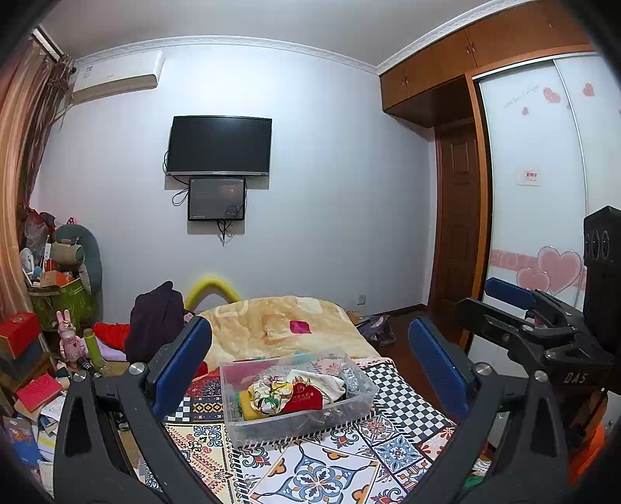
- How far is the point at <339, 284> from where the picture was taken?
- 201 cm.
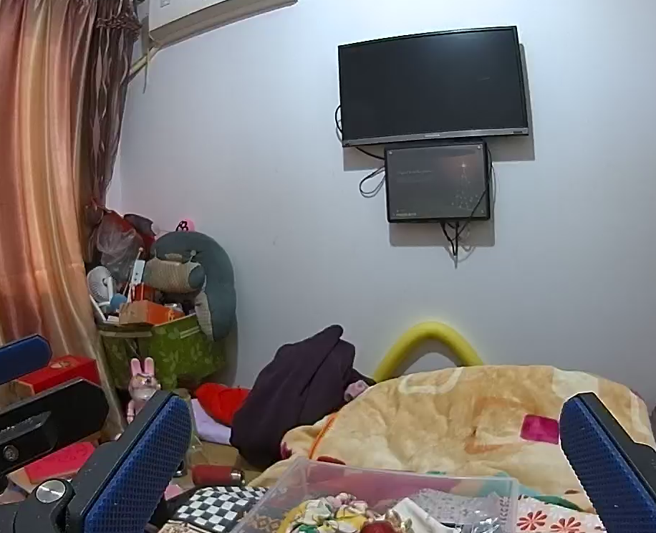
- How far is the point at <521, 64> from where the picture was taken?
- 142 cm.
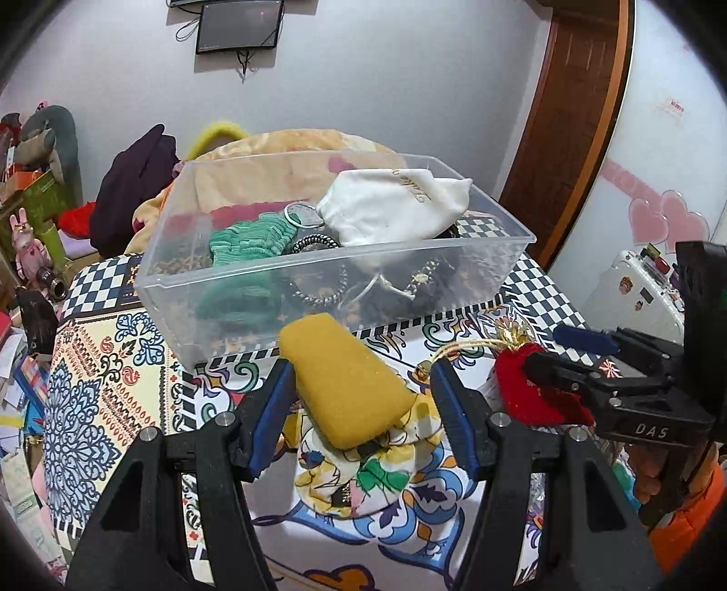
- How far is the point at <286, 102> from where the picture was taken?
- 117 cm.
